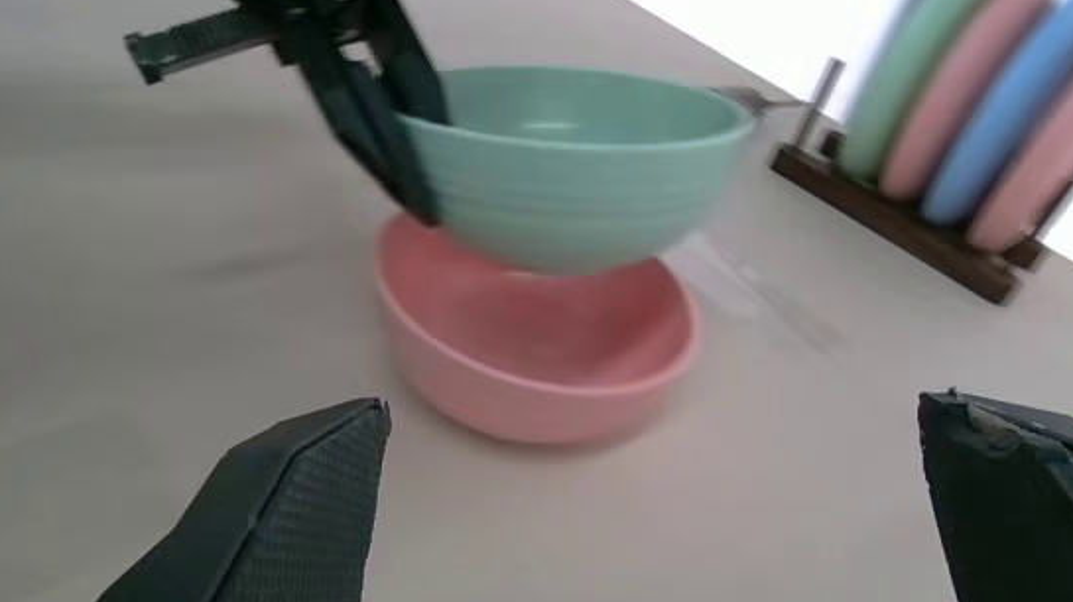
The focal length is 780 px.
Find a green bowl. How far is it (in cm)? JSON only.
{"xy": [569, 172], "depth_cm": 24.1}
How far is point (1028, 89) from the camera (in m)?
0.484
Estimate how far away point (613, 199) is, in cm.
25.1
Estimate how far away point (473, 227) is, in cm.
27.0
